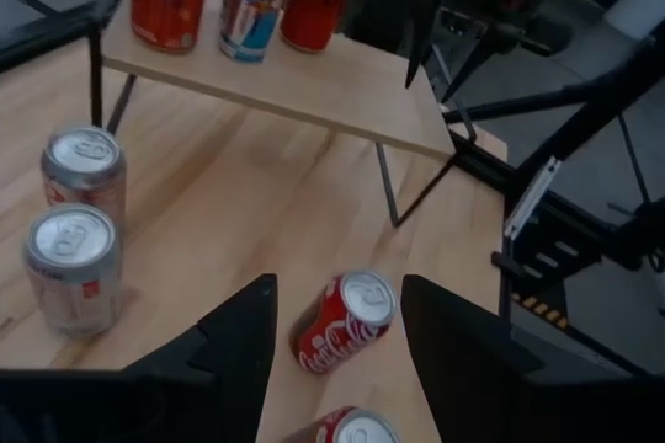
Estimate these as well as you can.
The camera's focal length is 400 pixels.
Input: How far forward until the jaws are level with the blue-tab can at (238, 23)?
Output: Approximately 349 millimeters
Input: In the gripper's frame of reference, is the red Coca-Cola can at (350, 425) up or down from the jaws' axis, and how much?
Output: 167 millimeters down
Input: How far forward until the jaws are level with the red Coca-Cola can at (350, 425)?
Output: Approximately 113 millimeters
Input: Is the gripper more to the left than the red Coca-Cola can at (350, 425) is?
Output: Yes
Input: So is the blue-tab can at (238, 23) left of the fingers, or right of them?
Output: Left
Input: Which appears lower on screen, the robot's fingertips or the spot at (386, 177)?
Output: The robot's fingertips
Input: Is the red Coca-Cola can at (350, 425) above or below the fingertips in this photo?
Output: Below
